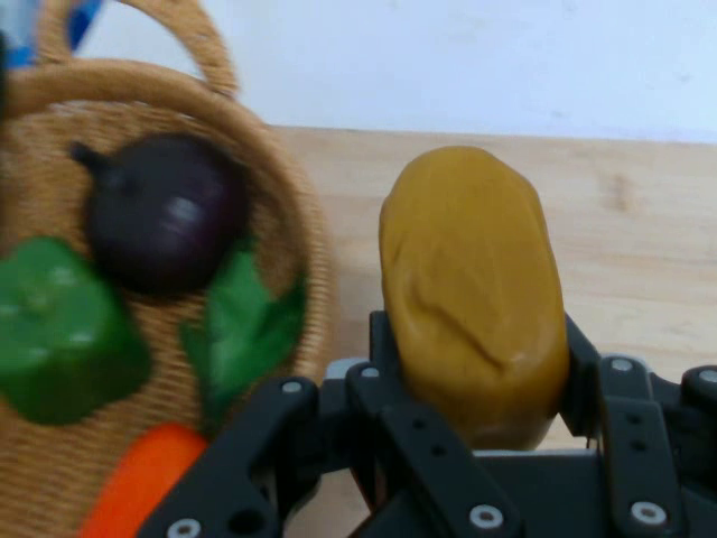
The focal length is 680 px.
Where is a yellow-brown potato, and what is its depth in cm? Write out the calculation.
Position in the image: (474, 296)
Opposite edges: (386, 310), (561, 288)
Size in the image = √((561 - 386)² + (310 - 288)²) = 176 px
Physical size ≈ 4.2 cm
Distance = focal length · physical size / size in the image = 680 · 4.2 / 176 = 16.2 cm
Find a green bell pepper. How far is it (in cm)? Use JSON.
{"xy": [73, 348], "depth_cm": 27.5}
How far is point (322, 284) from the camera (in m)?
0.27
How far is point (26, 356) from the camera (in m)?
0.27
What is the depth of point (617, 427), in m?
0.12
